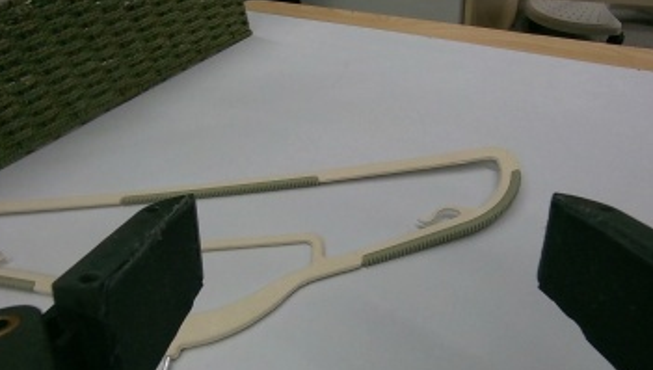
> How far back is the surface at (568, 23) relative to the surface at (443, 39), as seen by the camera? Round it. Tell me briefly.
Around 1.14m, I think.
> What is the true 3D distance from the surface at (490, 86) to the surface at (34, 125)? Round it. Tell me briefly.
approx 0.41m
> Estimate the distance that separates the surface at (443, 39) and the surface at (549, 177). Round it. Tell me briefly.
Around 0.24m, point to point.
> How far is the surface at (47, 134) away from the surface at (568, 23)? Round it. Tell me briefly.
It comes to 1.81m.
